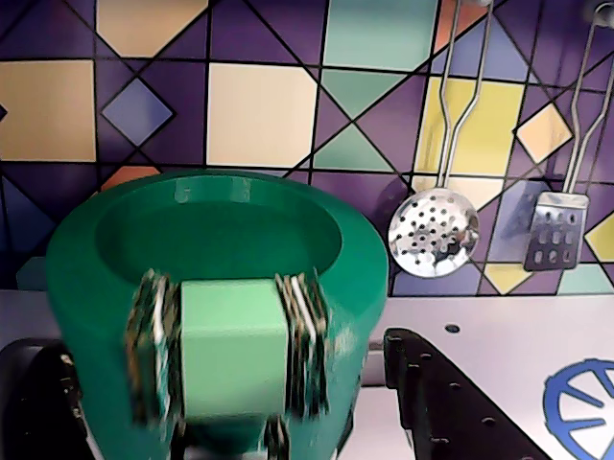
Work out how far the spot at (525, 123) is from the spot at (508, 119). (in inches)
0.4
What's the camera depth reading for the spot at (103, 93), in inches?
12.3
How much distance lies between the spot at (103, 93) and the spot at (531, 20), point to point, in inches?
9.0
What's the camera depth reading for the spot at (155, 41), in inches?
12.0
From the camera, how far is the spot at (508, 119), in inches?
14.0
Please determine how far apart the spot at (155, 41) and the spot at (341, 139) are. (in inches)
4.3
